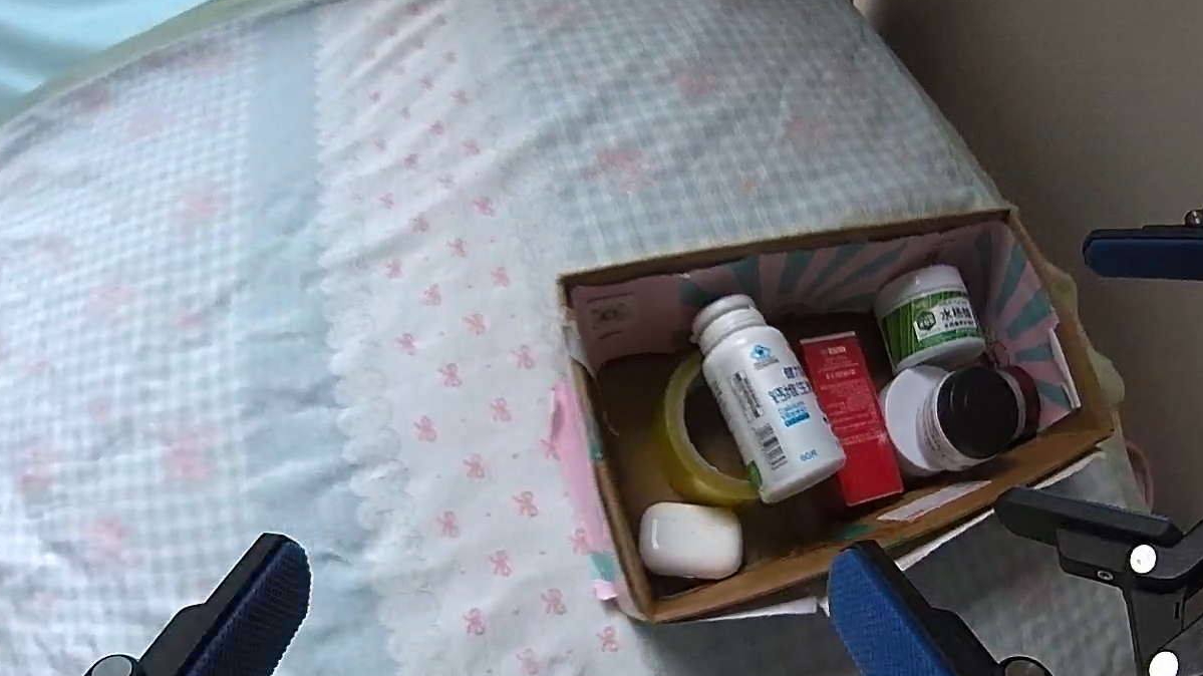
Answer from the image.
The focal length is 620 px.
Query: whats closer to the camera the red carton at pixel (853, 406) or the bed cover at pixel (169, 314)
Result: the red carton
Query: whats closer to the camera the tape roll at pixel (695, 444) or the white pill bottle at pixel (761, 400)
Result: the white pill bottle
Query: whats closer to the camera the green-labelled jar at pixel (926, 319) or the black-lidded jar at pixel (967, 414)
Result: the black-lidded jar
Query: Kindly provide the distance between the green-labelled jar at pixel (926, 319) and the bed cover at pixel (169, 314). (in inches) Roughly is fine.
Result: 22 in
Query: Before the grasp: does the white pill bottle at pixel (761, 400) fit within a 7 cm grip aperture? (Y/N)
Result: Y
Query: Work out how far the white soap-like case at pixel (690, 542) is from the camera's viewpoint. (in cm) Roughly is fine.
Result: 33 cm
